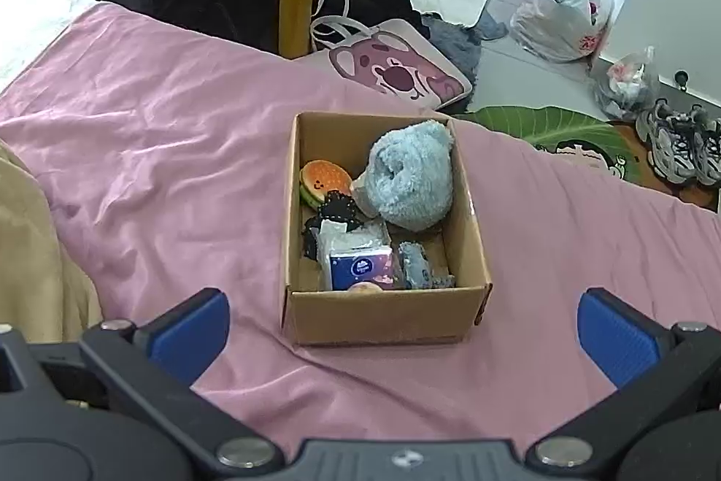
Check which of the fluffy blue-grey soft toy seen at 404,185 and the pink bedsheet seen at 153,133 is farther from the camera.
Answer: I'd go with the pink bedsheet.
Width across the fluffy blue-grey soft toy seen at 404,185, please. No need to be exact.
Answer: 9 centimeters
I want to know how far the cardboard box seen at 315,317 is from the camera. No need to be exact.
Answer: Depth: 39 centimeters.
